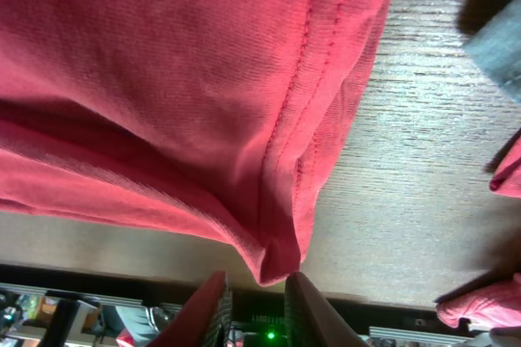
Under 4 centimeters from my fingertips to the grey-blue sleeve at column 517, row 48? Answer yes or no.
no

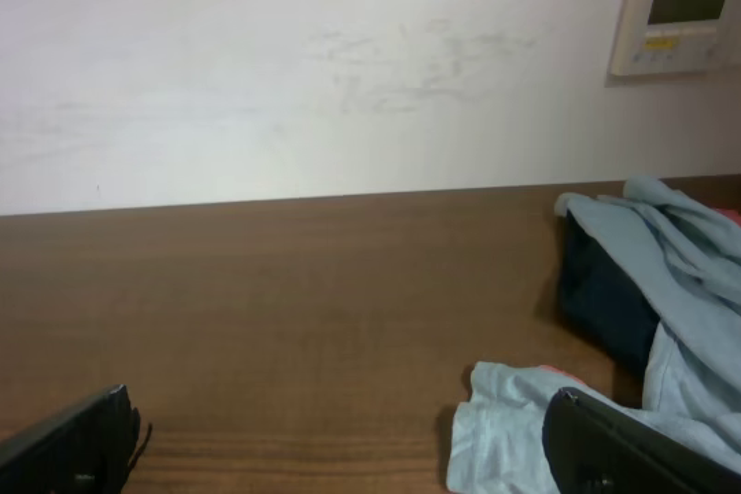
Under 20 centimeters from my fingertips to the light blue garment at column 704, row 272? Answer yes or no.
no

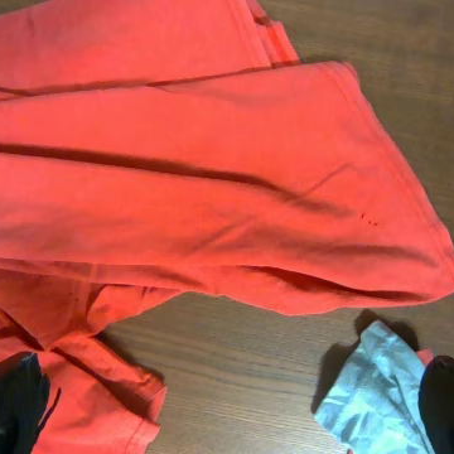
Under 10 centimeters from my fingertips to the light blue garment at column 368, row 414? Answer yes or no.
no

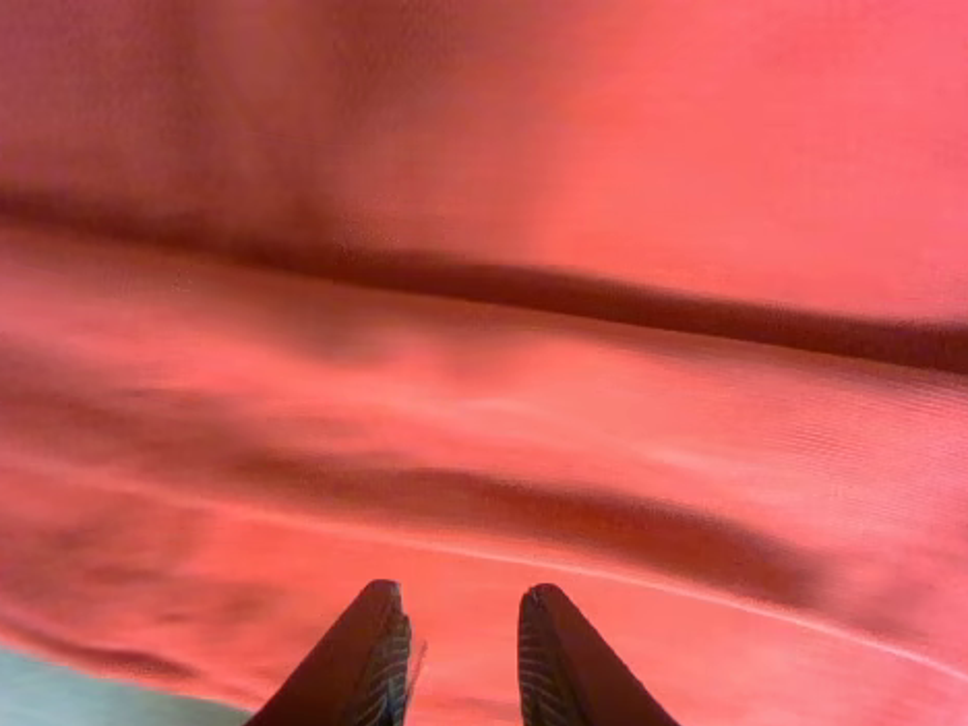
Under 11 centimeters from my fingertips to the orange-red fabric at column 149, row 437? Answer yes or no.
yes

